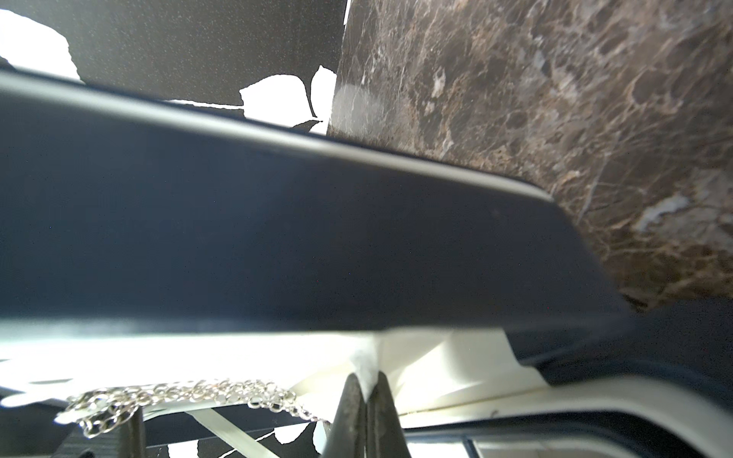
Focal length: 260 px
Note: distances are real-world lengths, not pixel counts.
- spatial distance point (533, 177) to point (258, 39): 29 cm
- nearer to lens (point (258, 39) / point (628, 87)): point (628, 87)
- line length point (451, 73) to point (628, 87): 9 cm
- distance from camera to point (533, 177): 12 cm
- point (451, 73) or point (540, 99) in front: point (540, 99)
